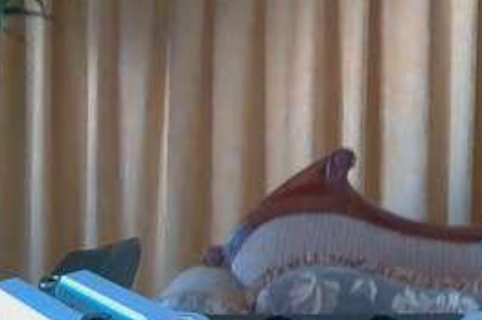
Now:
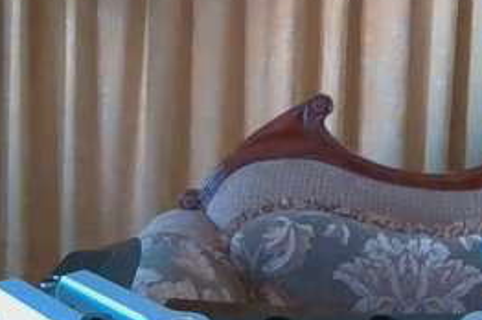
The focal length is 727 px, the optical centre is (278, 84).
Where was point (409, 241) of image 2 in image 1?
[437, 297]
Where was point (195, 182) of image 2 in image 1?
[218, 239]
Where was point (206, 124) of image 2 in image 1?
[228, 179]
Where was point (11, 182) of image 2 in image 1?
[34, 241]
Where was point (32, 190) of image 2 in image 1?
[54, 248]
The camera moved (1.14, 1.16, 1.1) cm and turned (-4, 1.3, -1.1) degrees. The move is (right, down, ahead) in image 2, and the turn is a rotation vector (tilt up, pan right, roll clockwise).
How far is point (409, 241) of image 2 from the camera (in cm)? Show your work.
In image 1: (437, 297)
Lens distortion: small
With the camera's turn undone = (437, 297) rotated by (4, -1.3, 1.1) degrees = (414, 245)
Disparity in x = 414 - 409 = 5 px, too small to triangulate
Depth by eye ≈ 158.2 cm
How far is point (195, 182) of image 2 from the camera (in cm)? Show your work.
In image 1: (218, 239)
Lens distortion: small
With the camera's turn undone = (218, 239) rotated by (4, -1.3, 1.1) degrees = (200, 186)
Disparity in x = 200 - 195 = 5 px, too small to triangulate
Depth by eye ≈ 241.5 cm
